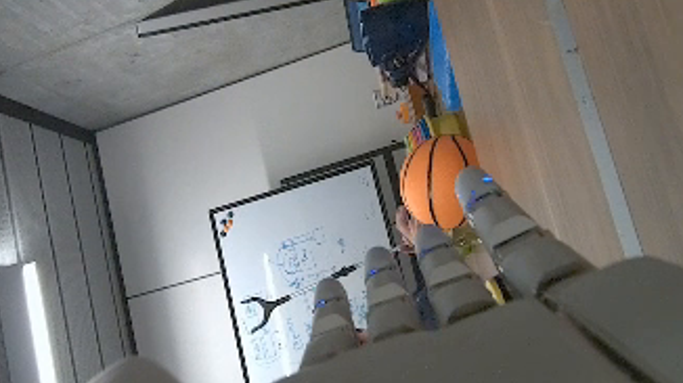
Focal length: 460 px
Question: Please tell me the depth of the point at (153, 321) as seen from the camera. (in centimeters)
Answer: About 232.6 centimeters.

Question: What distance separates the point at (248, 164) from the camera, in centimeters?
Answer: Roughly 238.6 centimeters from the viewpoint.

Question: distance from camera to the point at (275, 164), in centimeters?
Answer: 237.5 centimeters or so.

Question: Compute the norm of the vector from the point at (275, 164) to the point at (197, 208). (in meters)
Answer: 0.467 meters or so.

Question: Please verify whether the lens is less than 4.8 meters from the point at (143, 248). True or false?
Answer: True

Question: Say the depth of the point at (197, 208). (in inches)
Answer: 93.9 inches.

